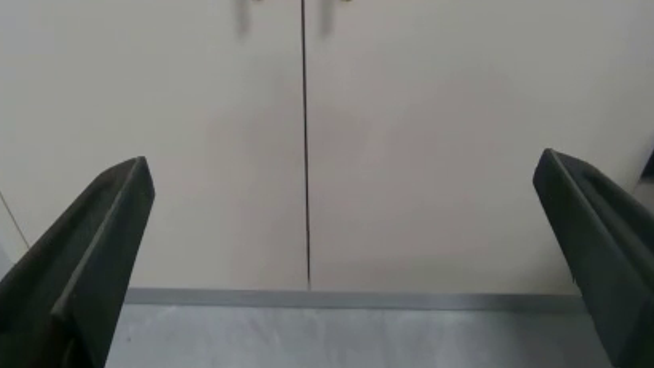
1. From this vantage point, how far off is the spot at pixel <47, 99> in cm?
55.6
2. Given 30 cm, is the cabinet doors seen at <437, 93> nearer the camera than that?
No.
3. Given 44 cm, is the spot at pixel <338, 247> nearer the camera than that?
No.
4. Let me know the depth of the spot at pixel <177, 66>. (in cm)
53.2
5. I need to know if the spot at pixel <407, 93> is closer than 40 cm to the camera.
No.
